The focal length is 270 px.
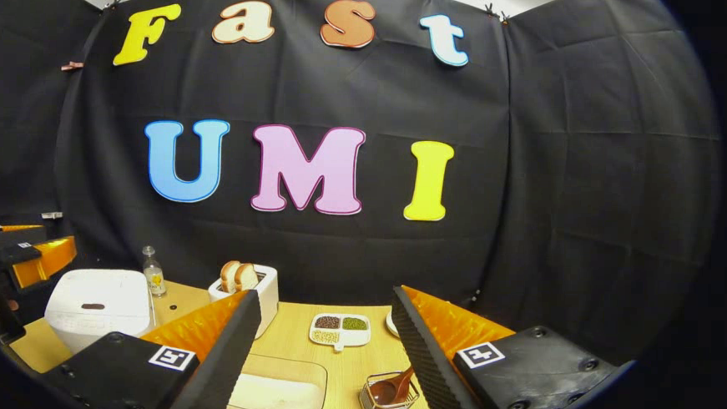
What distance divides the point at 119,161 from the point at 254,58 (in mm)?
648

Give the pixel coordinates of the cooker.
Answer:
[96, 305]

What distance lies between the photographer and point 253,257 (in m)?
0.834

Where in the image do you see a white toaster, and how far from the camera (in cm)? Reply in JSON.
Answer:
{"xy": [270, 295], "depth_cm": 64.4}

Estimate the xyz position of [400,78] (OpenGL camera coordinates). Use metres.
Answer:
(0.140, 0.479, -0.819)

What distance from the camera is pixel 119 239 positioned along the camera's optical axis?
679mm

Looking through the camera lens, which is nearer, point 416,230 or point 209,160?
point 209,160

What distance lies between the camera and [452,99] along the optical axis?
2.843 ft

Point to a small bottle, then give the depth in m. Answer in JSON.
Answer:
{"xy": [153, 270], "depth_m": 0.597}

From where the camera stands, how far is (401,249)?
3.001 ft

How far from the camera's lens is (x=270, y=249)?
2.754 ft

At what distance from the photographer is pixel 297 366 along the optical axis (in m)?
0.483

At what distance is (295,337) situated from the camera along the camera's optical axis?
1.962 ft

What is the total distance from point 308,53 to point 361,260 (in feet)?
2.675

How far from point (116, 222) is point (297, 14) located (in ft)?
3.621

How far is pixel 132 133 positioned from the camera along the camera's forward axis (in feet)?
2.091

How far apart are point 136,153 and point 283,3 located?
827 mm

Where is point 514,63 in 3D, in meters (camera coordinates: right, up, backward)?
(0.696, 0.654, -0.877)

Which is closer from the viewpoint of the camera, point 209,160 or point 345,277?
point 209,160
